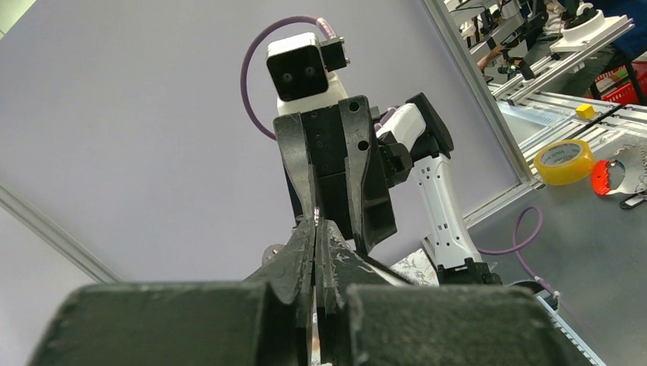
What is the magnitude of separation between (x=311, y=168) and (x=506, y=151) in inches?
27.60

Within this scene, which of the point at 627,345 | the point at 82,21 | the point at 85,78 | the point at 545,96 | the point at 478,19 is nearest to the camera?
the point at 627,345

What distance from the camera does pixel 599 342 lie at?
453mm

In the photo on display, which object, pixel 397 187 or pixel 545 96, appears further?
pixel 545 96

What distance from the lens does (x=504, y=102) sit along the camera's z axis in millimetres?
1169

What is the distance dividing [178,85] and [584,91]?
4.648 ft

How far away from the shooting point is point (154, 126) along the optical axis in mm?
731

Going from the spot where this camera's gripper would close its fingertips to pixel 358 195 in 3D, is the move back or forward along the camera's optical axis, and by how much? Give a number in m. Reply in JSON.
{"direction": "forward", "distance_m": 0.041}

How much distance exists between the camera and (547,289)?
1.814ft

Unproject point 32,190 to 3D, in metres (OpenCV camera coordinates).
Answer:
(-0.698, 0.009, 0.774)

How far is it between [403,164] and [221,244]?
2.064 ft

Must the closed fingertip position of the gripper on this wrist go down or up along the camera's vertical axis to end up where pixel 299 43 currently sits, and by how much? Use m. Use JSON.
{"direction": "up", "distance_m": 0.122}

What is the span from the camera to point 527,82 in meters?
1.148

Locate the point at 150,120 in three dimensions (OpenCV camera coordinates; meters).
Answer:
(-0.388, -0.146, 0.725)

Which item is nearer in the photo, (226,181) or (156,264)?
(226,181)

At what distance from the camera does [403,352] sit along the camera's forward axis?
1.16 inches

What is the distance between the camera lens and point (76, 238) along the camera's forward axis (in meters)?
0.825

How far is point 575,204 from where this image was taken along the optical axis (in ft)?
2.143

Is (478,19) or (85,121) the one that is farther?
(478,19)

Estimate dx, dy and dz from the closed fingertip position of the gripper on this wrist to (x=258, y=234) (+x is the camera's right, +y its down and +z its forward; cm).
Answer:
(-16.9, 10.4, 69.5)

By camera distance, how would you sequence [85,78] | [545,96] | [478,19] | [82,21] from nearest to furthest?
[82,21] → [85,78] → [478,19] → [545,96]

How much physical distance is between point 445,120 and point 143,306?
791 mm

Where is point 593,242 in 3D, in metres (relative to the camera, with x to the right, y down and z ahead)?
(0.473, 0.098, 0.572)

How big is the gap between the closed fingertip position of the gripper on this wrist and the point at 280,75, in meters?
0.139

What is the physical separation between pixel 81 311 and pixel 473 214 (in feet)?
2.892

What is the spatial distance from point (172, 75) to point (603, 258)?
0.877 meters

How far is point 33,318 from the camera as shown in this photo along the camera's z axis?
0.693m
